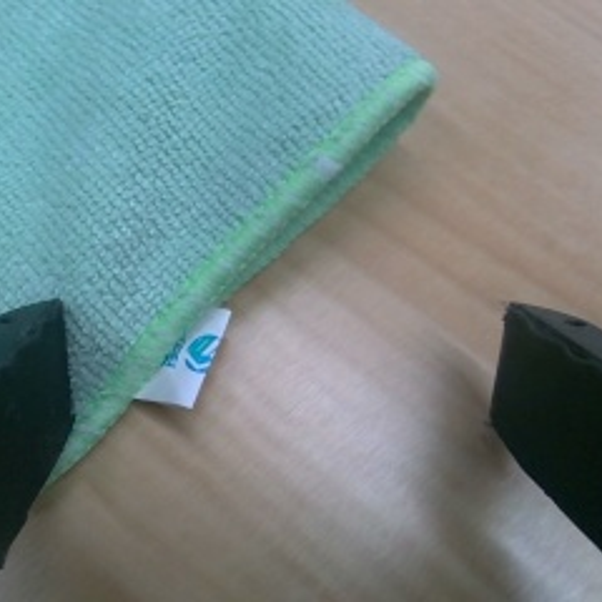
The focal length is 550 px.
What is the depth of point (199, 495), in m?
0.098
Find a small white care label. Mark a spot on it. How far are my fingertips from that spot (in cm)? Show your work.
Where the fingertips would meet: pixel (278, 332), depth ≈ 11.2 cm
Small white care label: pixel (171, 390), depth ≈ 10.3 cm
Forward = object depth − fingertip depth = 10.3 − 11.2 = -0.9 cm
Right of the fingertips ≈ -2.1 cm
Down from the fingertips ≈ 1.0 cm
Straight-line distance = √(forward² + right² + down²) = √((-0.9)² + (-2.1)² + 1.0²) = 2.5 cm
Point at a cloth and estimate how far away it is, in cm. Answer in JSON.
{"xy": [86, 154], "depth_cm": 9.9}
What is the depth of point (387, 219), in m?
0.121
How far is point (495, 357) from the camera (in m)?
0.108
